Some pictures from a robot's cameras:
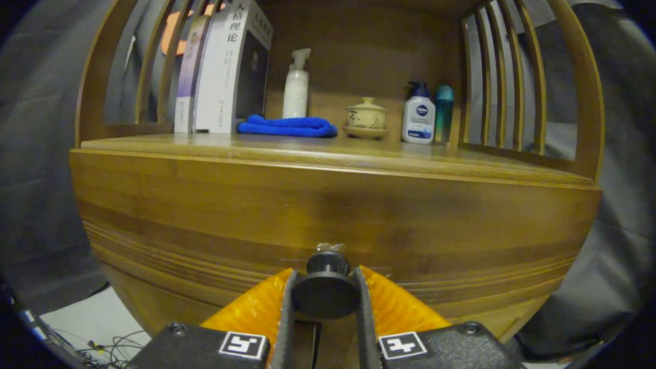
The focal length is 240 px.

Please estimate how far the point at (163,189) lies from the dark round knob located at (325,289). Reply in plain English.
The distance of the point at (163,189) from the dark round knob located at (325,289) is about 13.5 centimetres.
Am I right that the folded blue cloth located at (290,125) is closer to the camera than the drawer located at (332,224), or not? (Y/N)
N.
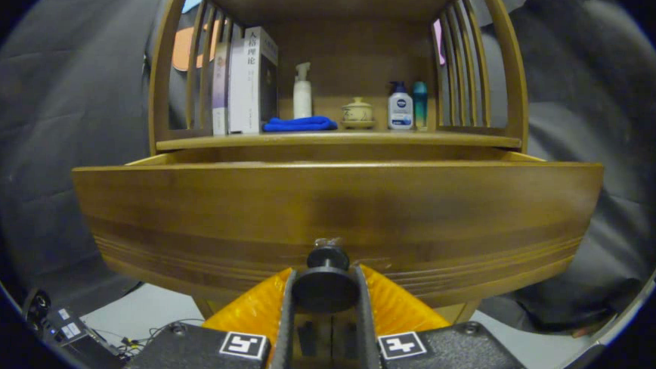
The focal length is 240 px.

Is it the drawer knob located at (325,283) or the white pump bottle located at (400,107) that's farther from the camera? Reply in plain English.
In terms of distance to the camera, between the drawer knob located at (325,283) and the white pump bottle located at (400,107) the larger belongs to the white pump bottle.
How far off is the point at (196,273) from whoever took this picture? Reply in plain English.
The photo places the point at (196,273) at a depth of 16.4 centimetres.
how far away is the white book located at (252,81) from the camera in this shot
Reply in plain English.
The z-distance from the camera to the white book located at (252,81) is 43.1 centimetres.
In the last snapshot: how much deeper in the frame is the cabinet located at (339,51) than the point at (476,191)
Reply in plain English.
The cabinet located at (339,51) is farther from the camera than the point at (476,191) by 41.4 centimetres.
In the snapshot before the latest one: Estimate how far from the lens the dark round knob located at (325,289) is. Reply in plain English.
Relative to the camera, the dark round knob located at (325,289) sits at a depth of 11.2 centimetres.
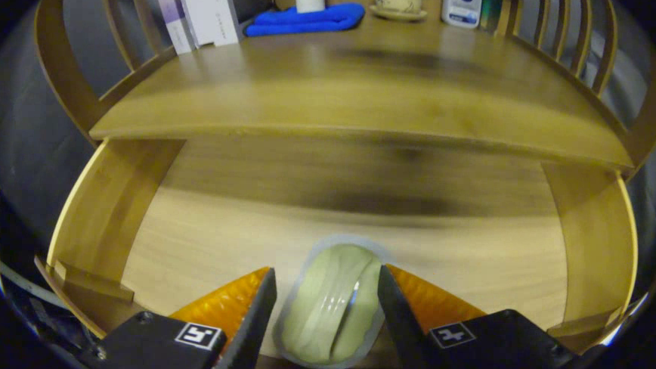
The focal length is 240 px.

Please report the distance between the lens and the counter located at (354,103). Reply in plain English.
The counter located at (354,103) has a depth from the camera of 12.6 centimetres.
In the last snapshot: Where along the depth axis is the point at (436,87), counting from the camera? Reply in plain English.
The z-distance from the camera to the point at (436,87) is 13.5 centimetres.
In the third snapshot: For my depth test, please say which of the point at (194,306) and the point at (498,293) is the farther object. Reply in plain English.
Seen from the camera, of the point at (194,306) and the point at (498,293) the further one is the point at (498,293).
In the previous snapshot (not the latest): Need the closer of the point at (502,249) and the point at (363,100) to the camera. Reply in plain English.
Measured from the camera, the closer of the point at (502,249) and the point at (363,100) is the point at (502,249).
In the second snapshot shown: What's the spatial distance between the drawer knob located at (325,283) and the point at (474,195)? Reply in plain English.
A string stretched from the drawer knob located at (325,283) to the point at (474,195) would measure 11.0 centimetres.
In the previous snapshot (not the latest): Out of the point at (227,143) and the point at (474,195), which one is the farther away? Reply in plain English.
Between the point at (227,143) and the point at (474,195), the greater distance from the camera belongs to the point at (227,143).
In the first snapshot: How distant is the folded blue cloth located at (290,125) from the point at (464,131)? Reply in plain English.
Between the point at (464,131) and the folded blue cloth located at (290,125), the distance is 35.6 centimetres.
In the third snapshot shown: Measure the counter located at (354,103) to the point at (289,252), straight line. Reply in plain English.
Going straight from the counter located at (354,103) to the point at (289,252) covers 14.2 centimetres.
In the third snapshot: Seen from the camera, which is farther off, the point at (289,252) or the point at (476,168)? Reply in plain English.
Seen from the camera, of the point at (289,252) and the point at (476,168) the further one is the point at (476,168).
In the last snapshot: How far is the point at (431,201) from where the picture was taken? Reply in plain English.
The range from the camera to the point at (431,201) is 21.2 centimetres.
